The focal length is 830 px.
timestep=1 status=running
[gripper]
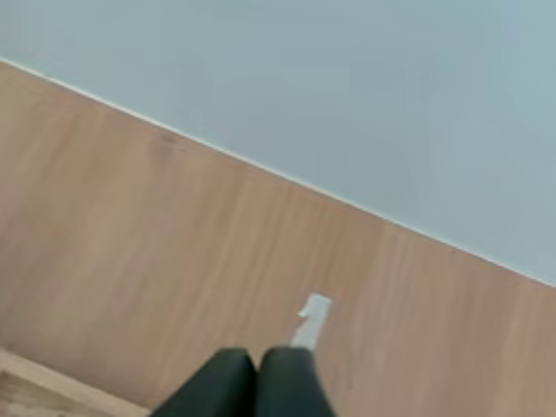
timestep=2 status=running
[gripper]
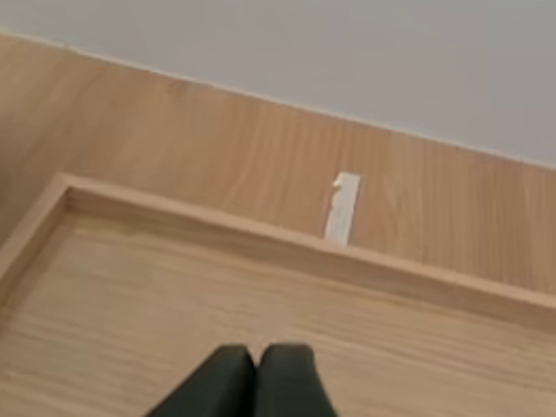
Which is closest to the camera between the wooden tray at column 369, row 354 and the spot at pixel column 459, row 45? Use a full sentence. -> Weighing the wooden tray at column 369, row 354 against the spot at pixel column 459, row 45 for camera distance, the nearer is the wooden tray at column 369, row 354.
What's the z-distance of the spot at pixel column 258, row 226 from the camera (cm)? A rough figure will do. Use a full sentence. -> From where the picture was taken, the spot at pixel column 258, row 226 is about 37 cm away.
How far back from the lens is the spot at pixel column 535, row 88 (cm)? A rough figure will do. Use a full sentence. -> Measured from the camera, the spot at pixel column 535, row 88 is 47 cm away.
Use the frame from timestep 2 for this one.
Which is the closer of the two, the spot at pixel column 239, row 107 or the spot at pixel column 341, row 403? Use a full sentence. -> In the depth comparison of the spot at pixel column 239, row 107 and the spot at pixel column 341, row 403, the closer one is the spot at pixel column 341, row 403.
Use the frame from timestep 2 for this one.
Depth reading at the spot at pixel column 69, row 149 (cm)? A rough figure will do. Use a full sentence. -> The distance between the lens and the spot at pixel column 69, row 149 is 44 cm.
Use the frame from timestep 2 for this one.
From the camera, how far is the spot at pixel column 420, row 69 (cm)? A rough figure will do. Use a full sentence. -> Relative to the camera, the spot at pixel column 420, row 69 sits at a depth of 48 cm.
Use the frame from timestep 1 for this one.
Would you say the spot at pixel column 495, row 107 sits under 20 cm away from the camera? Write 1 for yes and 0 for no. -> 0
